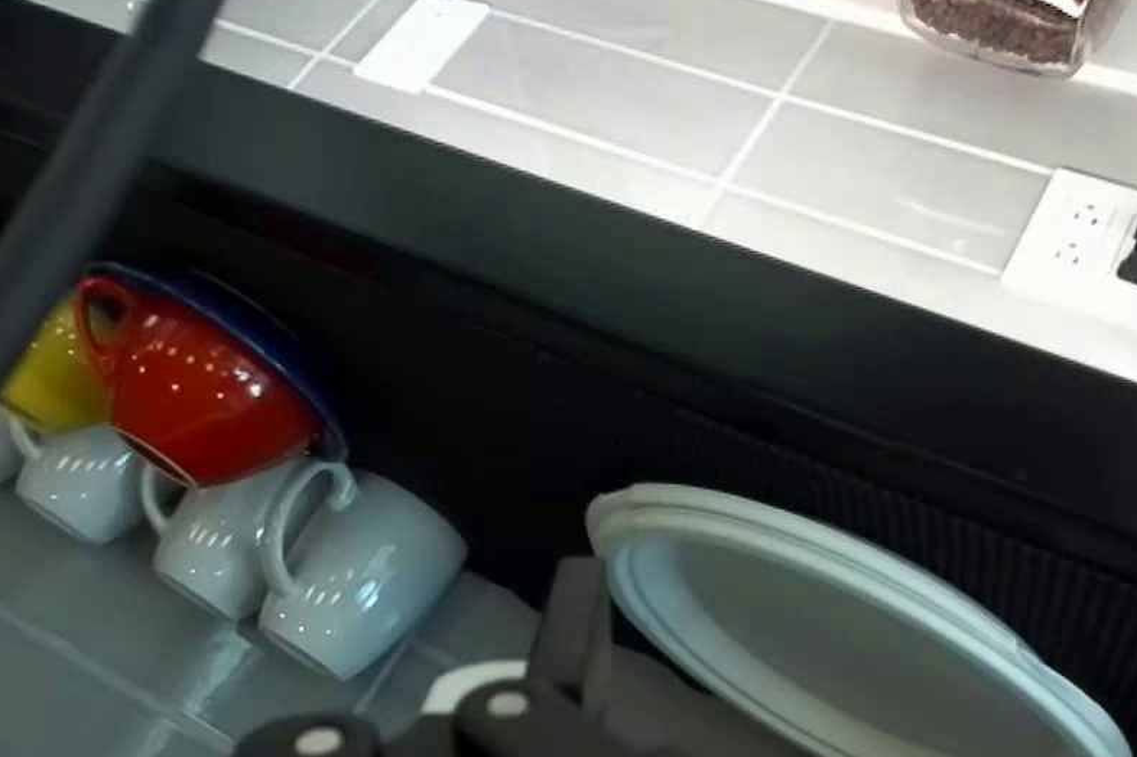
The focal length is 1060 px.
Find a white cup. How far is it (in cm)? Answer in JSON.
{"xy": [78, 480], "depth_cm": 61.3}
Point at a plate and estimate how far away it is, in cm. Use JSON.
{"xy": [824, 634], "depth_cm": 41.4}
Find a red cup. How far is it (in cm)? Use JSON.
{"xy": [213, 415], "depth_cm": 44.8}
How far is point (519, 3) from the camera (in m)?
0.941
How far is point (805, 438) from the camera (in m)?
0.309
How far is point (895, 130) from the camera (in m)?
0.817
